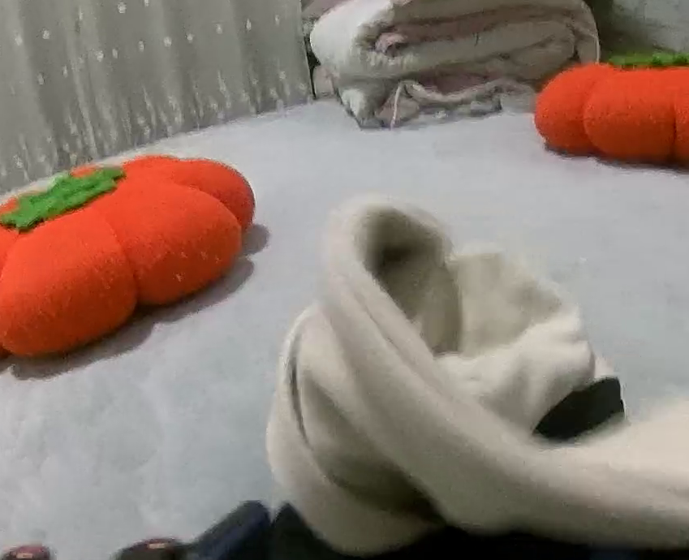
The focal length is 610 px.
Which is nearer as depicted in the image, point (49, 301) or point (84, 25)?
point (49, 301)

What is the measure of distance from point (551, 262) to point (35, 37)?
94.94 inches

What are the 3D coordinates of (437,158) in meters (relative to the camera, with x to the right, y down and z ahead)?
(0.133, -0.180, 0.876)

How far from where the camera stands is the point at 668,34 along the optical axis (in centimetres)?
102.0

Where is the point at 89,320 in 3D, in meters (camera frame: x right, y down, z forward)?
(-0.222, 0.029, 0.493)

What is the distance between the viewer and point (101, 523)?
30.9 centimetres

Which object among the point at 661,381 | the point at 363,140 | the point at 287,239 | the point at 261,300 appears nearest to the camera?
the point at 661,381

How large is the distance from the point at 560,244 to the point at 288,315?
0.260m

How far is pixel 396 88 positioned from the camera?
111.3 cm

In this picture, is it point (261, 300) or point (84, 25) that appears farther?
point (84, 25)

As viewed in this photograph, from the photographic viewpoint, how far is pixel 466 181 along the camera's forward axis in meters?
0.753

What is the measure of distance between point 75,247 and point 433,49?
81.5 cm

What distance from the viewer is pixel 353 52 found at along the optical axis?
108.0 centimetres

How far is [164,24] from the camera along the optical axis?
226.4 cm

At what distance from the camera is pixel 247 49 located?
2434 mm

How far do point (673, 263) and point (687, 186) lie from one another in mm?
235

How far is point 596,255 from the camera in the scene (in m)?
0.514

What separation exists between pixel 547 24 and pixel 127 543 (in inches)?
45.94

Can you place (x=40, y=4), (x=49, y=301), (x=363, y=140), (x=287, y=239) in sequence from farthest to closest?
(x=40, y=4) > (x=363, y=140) > (x=287, y=239) > (x=49, y=301)

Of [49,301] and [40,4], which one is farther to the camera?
[40,4]

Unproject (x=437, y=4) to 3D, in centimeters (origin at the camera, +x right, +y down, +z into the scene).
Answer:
(15.7, -52.2, 104.7)

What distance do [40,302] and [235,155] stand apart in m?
0.707

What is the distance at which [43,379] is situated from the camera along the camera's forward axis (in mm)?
476
